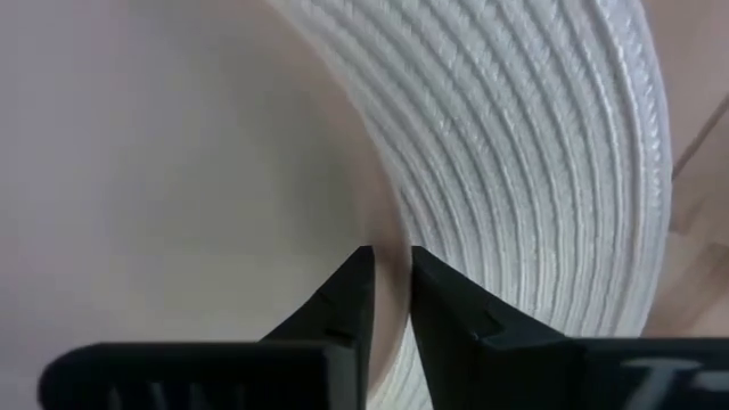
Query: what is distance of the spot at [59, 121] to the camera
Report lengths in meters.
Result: about 0.100 m
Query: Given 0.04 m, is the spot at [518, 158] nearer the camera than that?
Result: no
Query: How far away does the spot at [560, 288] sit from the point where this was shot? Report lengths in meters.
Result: about 0.119 m
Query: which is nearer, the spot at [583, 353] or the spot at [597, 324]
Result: the spot at [583, 353]
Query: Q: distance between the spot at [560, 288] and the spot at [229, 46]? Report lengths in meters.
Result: about 0.120 m
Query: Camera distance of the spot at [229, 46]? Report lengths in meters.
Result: about 0.090 m
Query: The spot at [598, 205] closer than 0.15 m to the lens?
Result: yes
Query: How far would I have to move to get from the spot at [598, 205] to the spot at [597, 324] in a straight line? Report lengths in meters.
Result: about 0.046 m
